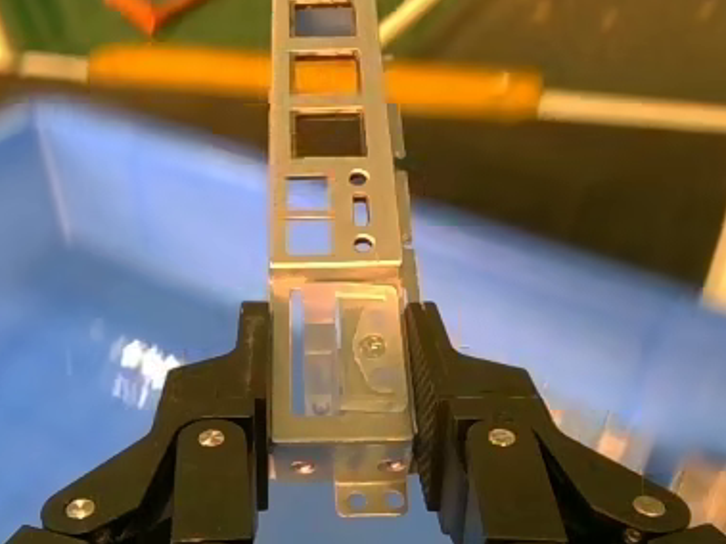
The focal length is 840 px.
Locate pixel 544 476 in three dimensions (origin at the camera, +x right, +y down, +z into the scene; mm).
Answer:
(24, 27, 111)

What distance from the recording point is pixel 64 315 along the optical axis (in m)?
0.369

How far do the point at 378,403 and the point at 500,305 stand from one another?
179 millimetres

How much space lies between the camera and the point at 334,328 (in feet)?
0.516

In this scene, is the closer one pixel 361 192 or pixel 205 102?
pixel 361 192

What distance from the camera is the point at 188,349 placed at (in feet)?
1.173

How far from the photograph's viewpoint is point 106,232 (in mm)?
399

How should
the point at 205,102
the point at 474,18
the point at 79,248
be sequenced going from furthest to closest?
1. the point at 474,18
2. the point at 205,102
3. the point at 79,248

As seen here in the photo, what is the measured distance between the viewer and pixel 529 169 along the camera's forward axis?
1.601ft

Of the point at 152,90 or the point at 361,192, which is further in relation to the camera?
the point at 152,90

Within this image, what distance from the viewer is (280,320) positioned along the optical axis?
0.158 metres

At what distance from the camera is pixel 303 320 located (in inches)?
6.23

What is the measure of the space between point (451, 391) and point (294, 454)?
0.031 metres

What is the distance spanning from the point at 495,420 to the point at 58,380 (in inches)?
10.29

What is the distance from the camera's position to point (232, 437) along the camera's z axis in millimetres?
118

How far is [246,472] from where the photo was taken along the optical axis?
0.110 m

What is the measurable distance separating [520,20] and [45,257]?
0.971 metres

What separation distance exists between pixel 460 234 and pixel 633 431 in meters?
0.099

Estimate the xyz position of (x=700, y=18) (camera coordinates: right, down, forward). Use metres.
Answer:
(0.465, -0.351, 1.225)

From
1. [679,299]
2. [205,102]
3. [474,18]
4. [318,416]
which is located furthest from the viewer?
[474,18]

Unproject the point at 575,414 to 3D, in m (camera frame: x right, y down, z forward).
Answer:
(0.080, 0.055, 0.323)

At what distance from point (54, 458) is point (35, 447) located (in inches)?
0.41
